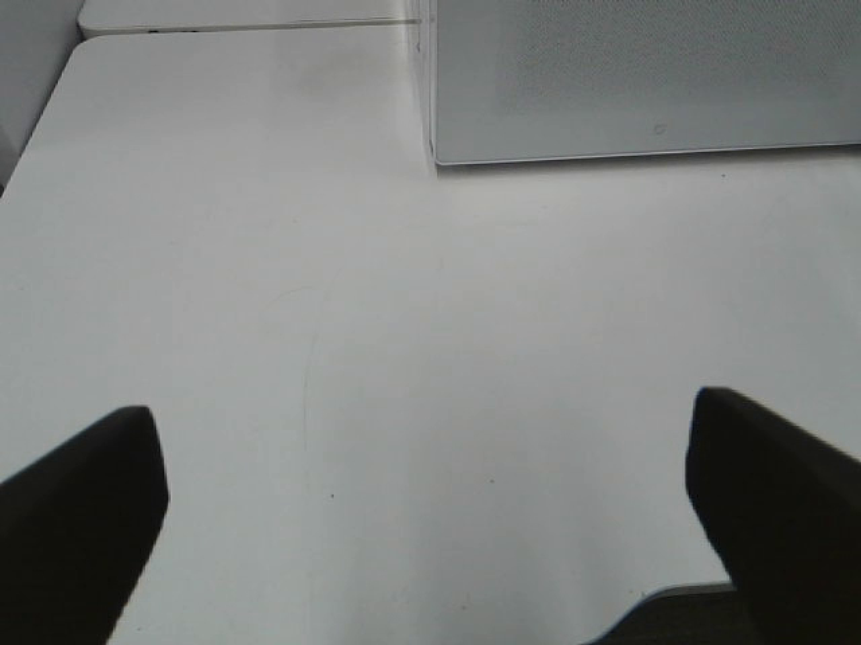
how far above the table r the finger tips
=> The fingertips are 25.3 cm off the table.
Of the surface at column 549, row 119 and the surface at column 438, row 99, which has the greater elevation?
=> The one that's higher is the surface at column 438, row 99.
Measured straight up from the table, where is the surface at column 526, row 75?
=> Measured up from the table, the surface at column 526, row 75 is at 9.3 cm.
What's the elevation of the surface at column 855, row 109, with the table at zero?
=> The surface at column 855, row 109 is 4.6 cm above the table.
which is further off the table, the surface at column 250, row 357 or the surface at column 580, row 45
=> Of the surface at column 250, row 357 and the surface at column 580, row 45, the surface at column 580, row 45 is higher.
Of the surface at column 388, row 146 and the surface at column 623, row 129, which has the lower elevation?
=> The one that's lower is the surface at column 388, row 146.
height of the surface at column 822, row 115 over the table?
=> Relative to the table, the height of the surface at column 822, row 115 is 4.0 cm.
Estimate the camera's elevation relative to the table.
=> The lens's height over the table is 36.7 cm.
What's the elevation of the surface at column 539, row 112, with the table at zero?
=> Relative to the table, the height of the surface at column 539, row 112 is 6.0 cm.
